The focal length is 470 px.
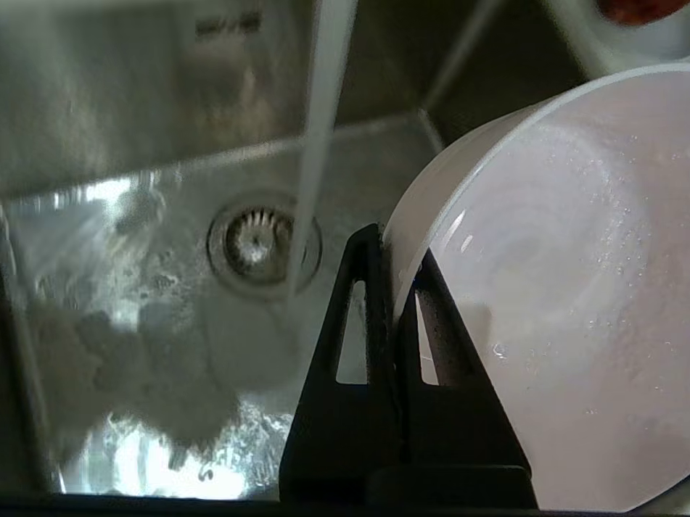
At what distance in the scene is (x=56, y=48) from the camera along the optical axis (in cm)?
31.4

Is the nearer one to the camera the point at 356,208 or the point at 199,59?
the point at 199,59

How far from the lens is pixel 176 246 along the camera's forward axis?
0.471m

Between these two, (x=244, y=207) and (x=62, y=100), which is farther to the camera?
(x=244, y=207)

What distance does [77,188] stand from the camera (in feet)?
1.512

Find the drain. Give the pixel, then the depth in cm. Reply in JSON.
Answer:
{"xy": [254, 242], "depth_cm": 48.8}

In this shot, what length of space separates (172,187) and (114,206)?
5.9 cm

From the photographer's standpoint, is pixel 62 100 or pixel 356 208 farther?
pixel 356 208

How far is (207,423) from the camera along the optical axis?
17.03 inches

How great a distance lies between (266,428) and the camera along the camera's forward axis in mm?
439

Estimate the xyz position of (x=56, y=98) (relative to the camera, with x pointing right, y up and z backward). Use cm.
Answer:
(-21.9, 12.1, -35.3)

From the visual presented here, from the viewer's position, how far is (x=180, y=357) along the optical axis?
1.464ft

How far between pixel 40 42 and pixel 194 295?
0.244m

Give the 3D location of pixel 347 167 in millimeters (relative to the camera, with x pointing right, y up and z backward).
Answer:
(2, 102, -530)

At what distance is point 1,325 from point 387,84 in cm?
43.1

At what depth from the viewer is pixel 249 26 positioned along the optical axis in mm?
357

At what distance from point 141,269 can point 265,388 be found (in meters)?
0.169

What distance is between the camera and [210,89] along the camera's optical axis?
15.90 inches
